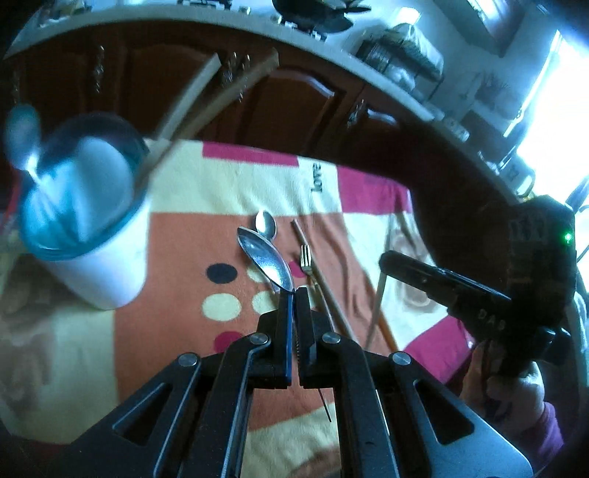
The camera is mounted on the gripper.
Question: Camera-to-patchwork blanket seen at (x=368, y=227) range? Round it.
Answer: roughly 42 cm

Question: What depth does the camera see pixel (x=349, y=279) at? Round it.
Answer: roughly 32 cm

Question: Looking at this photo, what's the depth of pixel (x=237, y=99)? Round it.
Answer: roughly 56 cm

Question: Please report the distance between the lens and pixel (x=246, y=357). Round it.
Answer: roughly 7 cm

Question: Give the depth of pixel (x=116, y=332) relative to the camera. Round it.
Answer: roughly 15 cm

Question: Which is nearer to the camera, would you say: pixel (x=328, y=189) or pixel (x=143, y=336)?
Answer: pixel (x=143, y=336)

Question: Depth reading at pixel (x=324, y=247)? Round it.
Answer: roughly 34 cm

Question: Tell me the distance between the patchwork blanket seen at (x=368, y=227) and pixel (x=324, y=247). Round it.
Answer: roughly 13 cm

